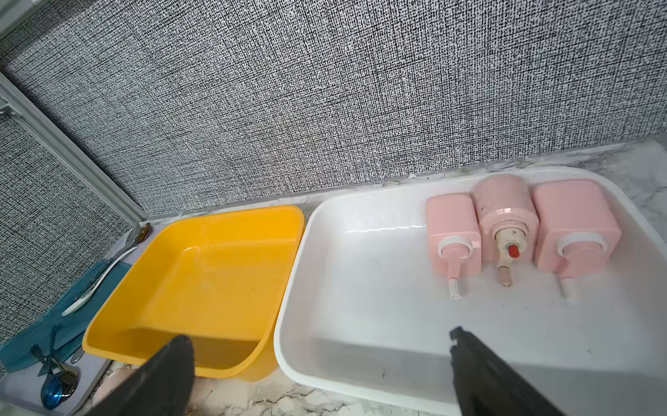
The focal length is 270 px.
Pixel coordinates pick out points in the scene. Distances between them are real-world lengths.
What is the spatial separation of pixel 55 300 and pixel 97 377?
0.38 meters

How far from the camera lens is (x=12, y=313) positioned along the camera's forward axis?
575 mm

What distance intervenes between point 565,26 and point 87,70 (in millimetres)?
842

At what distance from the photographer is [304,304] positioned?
1.140 feet

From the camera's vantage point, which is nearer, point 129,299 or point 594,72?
point 594,72

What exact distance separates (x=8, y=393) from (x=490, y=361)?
825 millimetres

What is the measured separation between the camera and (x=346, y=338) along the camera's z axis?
0.35m

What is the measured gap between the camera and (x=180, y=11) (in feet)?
1.38

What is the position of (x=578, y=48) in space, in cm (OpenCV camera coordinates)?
(33.3, -20.3, 37.3)

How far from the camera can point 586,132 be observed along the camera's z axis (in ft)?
1.43

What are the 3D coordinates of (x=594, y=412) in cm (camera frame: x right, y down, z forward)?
(21.9, 16.1, 24.1)

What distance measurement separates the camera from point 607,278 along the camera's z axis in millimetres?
298

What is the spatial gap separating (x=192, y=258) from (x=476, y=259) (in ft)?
1.77

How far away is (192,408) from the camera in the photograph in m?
0.36

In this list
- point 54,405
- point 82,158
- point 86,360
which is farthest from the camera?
point 82,158

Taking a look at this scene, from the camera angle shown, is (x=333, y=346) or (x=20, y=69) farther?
(x=20, y=69)

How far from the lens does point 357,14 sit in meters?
0.39

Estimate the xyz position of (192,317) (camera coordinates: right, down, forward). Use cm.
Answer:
(-25.1, 17.9, 46.4)

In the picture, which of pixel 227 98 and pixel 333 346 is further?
pixel 227 98

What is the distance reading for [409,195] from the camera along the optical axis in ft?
1.27

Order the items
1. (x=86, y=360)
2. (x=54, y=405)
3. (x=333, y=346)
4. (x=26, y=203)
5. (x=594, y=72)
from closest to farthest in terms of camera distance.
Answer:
1. (x=333, y=346)
2. (x=594, y=72)
3. (x=54, y=405)
4. (x=86, y=360)
5. (x=26, y=203)

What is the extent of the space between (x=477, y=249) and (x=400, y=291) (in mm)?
115

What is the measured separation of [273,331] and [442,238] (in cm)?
21.7
